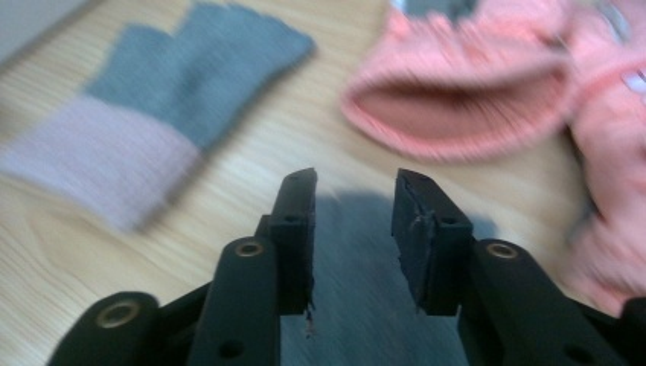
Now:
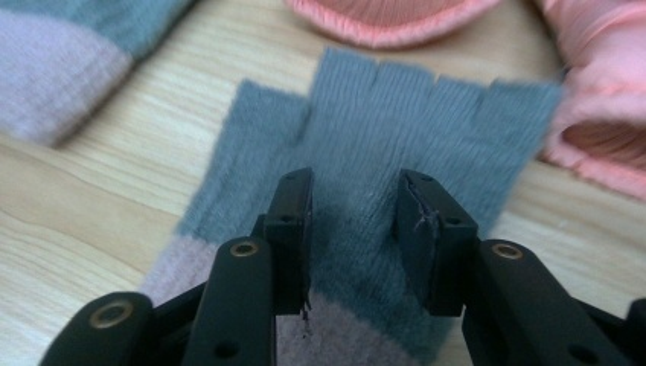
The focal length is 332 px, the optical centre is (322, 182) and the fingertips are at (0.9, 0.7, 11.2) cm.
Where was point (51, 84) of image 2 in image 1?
[136, 179]
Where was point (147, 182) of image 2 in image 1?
[205, 269]
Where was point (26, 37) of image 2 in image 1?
[118, 131]
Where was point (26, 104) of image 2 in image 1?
[116, 198]
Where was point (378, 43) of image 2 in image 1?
[422, 154]
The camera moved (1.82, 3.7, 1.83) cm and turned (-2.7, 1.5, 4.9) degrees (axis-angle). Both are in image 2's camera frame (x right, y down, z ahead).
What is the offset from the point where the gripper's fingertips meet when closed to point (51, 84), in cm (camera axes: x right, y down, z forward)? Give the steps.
Match in image 1: (136, 179)
Lens distortion: small
Without the rotation = (136, 179) rotated by (2.7, -1.5, -4.9) degrees = (124, 180)
Shift in y = 180 − 84 = 96 px
Pixels from centre = 180 − 182 = -2 px
Depth = (focal length × move down − pixels from centre × move ahead) ÷ shift = (332 × 3.7 − (-2) × 1.83) ÷ 96 = (1228.4 − (-3.66)) ÷ 96 = 1232.06 ÷ 96 = 12.8 cm
Right of the camera ≈ -10.6 cm
Down from the camera ≈ -3.8 cm
Offset = (right, down, depth) − fingertips = (-10.6, -3.8, 12.8) − (0.9, 0.7, 11.2) = (-11.5, -4.5, 1.6) cm
Would closing now pinch that exact spot? no
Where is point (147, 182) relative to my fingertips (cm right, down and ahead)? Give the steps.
Match in image 1: (205, 269)
Lens distortion: small
Without the rotation = (205, 269) rotated by (2.7, -1.5, -4.9) degrees = (204, 263)
Shift in y = 263 − 182 = 81 px
Pixels from centre = 263 − 182 = 81 px
Depth = (focal length × move down − pixels from centre × move ahead) ÷ shift = (332 × 3.7 − 81 × 1.83) ÷ 81 = (1228.4 − 148.23) ÷ 81 = 1080.17 ÷ 81 = 13.3 cm
Right of the camera = (x − centre x) × depth ÷ focal length = (147 − 322) × 13.3 ÷ 332 = -7.0 cm
Down from the camera = (y − centre y) × depth ÷ focal length = (182 − 182) × 13.3 ÷ 332 = 0.0 cm
Offset = (right, down, depth) − fingertips = (-7.0, 0.0, 13.3) − (0.9, 0.7, 11.2) = (-7.9, -0.7, 2.1) cm
Would closing now pinch that exact spot? no
